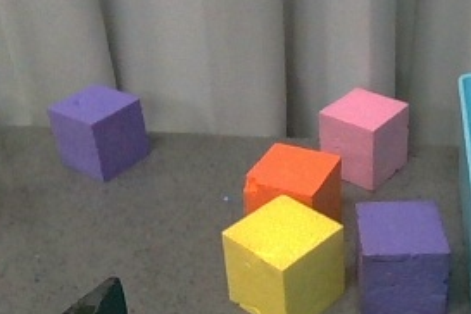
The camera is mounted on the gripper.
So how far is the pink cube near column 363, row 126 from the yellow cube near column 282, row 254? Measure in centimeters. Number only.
18.5
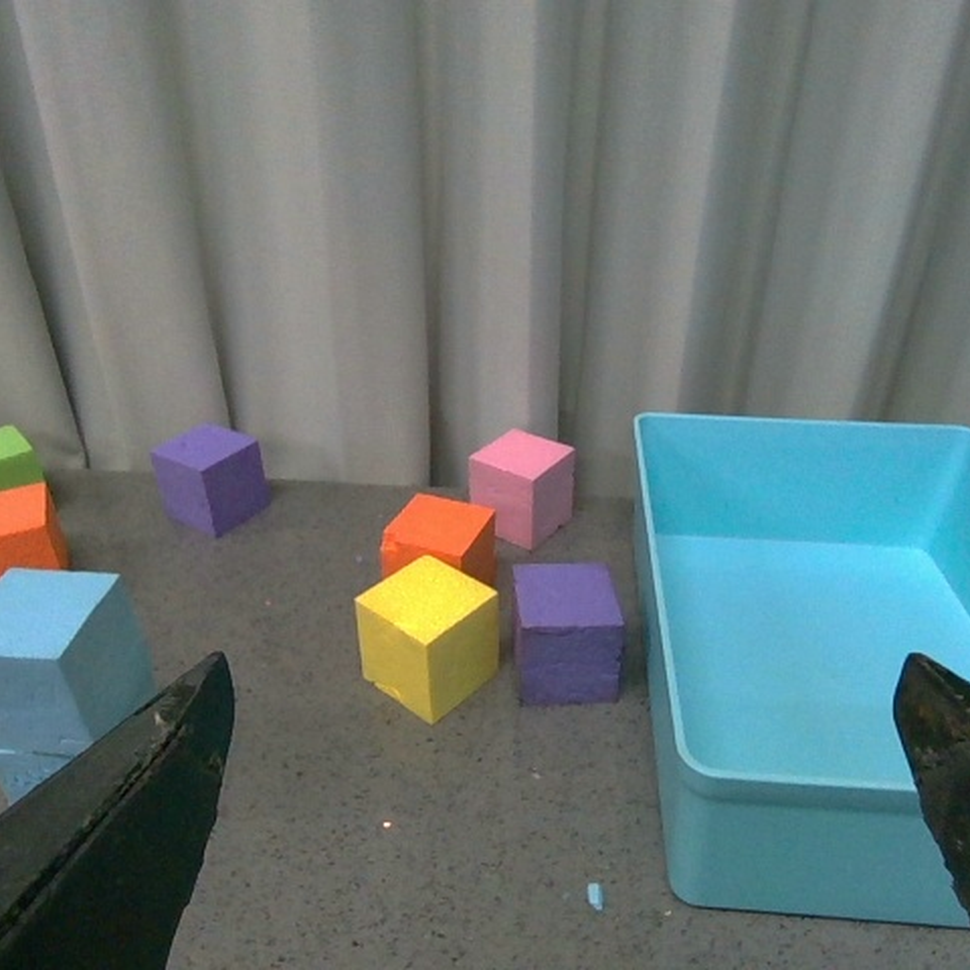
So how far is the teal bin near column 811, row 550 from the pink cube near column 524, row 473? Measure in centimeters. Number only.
22.9
